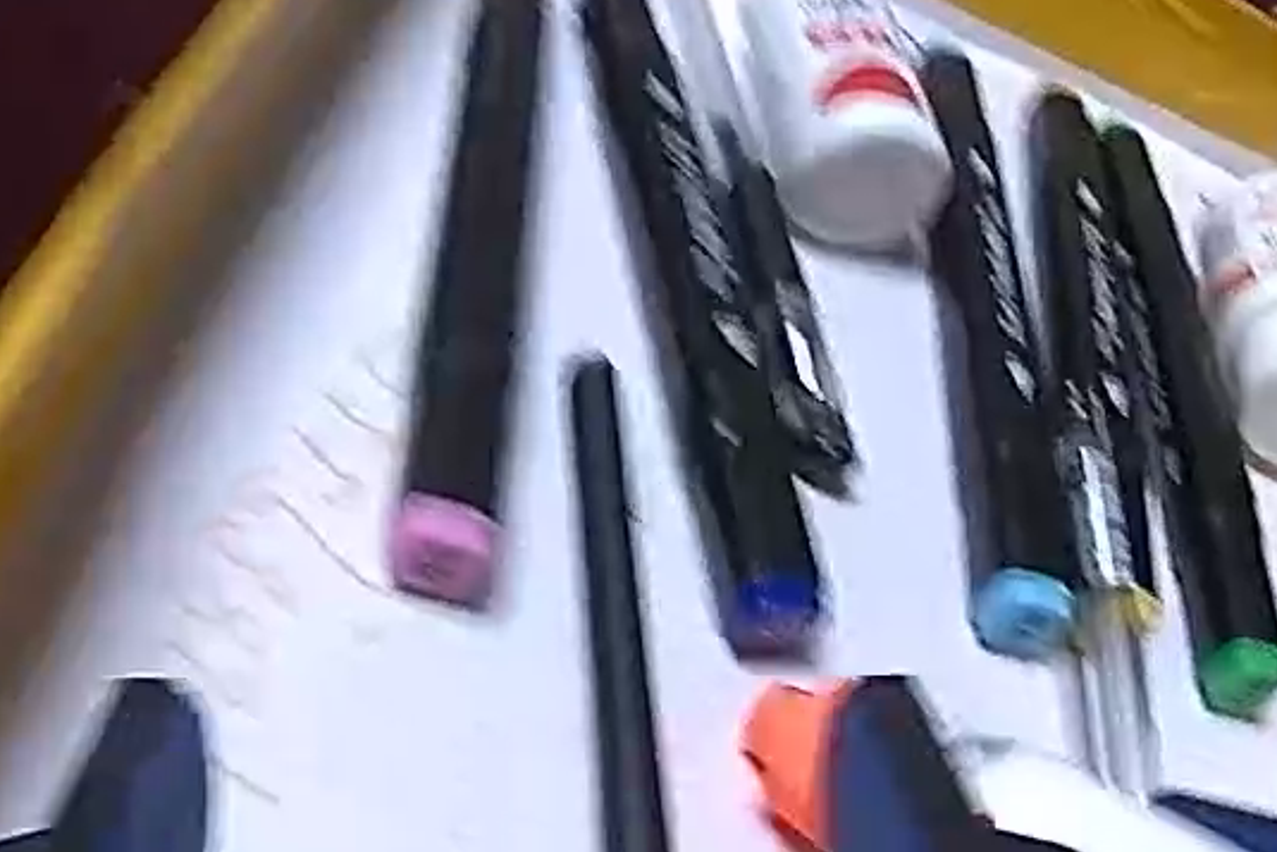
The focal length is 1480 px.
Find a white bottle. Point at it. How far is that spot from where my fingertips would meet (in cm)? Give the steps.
Where the fingertips would meet: at (508, 722), depth ≈ 13.1 cm
White bottle: at (843, 118), depth ≈ 24.7 cm
Forward = object depth - fingertip depth = 24.7 - 13.1 = 11.6 cm
Right of the fingertips ≈ 5.7 cm
Down from the fingertips ≈ -7.2 cm
Distance = √(forward² + right² + down²) = √(11.6² + 5.7² + (-7.2)²) = 14.8 cm
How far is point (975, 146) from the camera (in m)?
0.28
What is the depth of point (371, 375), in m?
0.21
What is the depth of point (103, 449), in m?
0.18
